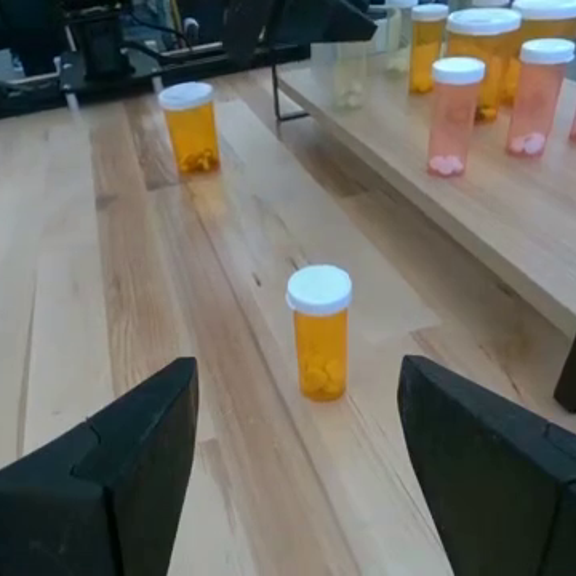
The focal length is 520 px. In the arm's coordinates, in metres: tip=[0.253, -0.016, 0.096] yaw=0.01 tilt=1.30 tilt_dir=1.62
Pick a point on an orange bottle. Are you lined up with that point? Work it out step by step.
Orange bottle: at (319, 333)
Where the gripper would land, going straight down: below the image
Offset right in the image ≈ 0.008 m
Offset up in the image ≈ 0.091 m
Image right, in the arm's axes = (cos(yaw), sin(yaw)) = (cos(0.01), sin(0.01)) = (1.000, 0.010)
Image up, in the arm's axes = (-sin(yaw), cos(yaw)) = (-0.010, 1.000)
Move = offset right · image right + offset up · image up = 0.008 · (1.000, 0.010) + 0.091 · (-0.010, 1.000) = (0.007, 0.091) m
Goal = tip + move = (0.253, -0.016) + (0.007, 0.091) = (0.260, 0.075) m
Length of the move = √(0.007² + 0.091²) = 0.091 m
Lined up (within 0.02 m)? 0.091 ≥ 0.02, so no
